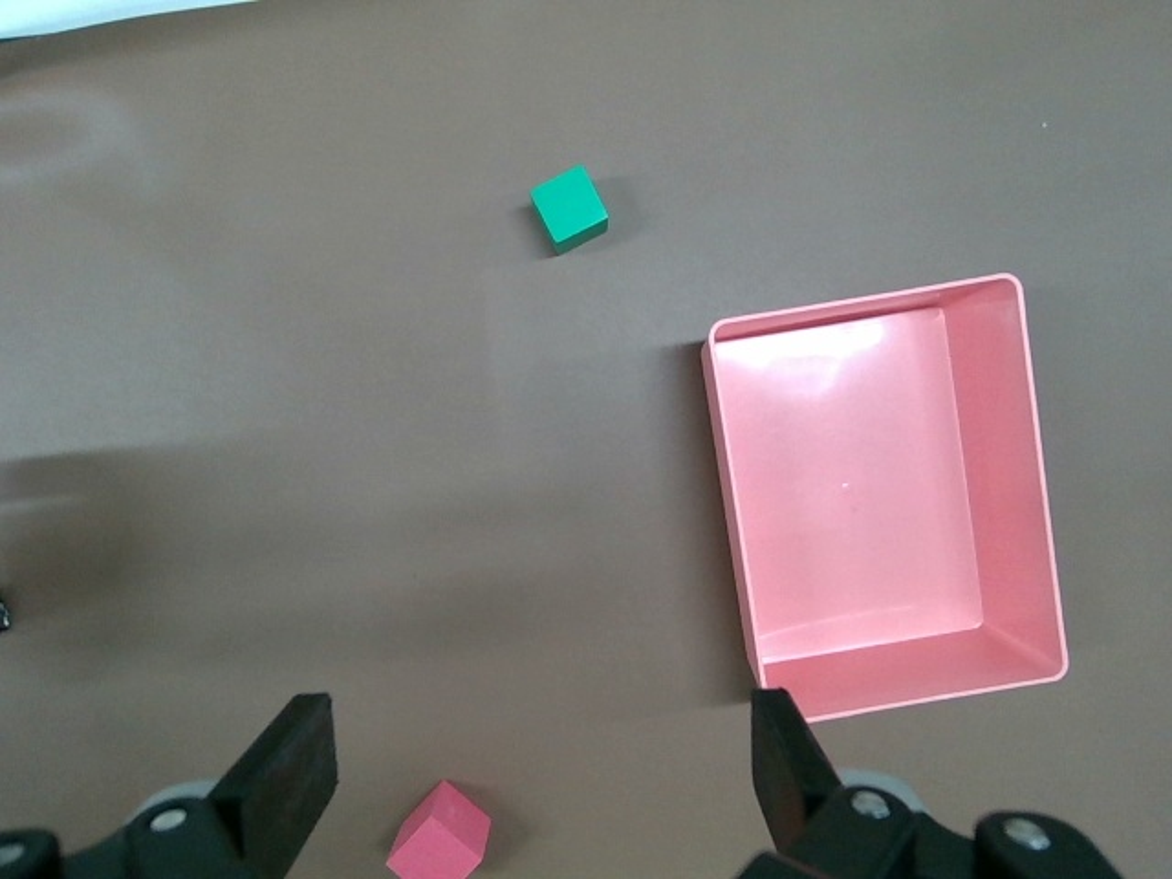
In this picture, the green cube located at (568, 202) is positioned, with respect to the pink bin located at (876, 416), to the left.
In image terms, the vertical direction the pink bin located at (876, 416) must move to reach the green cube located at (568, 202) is up.
